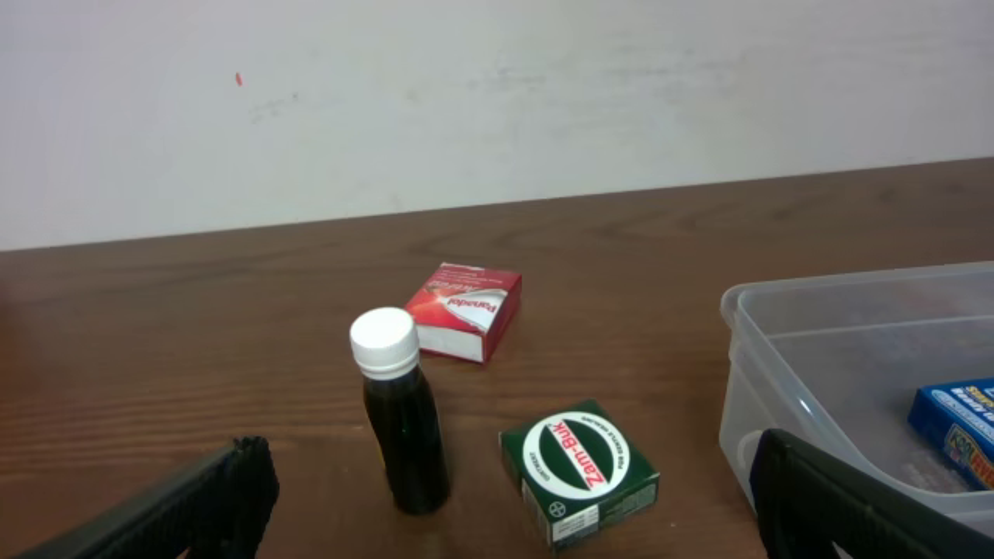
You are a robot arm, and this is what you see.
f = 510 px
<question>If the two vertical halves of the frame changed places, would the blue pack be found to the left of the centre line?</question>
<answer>yes</answer>
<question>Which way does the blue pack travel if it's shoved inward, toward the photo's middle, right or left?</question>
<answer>left</answer>
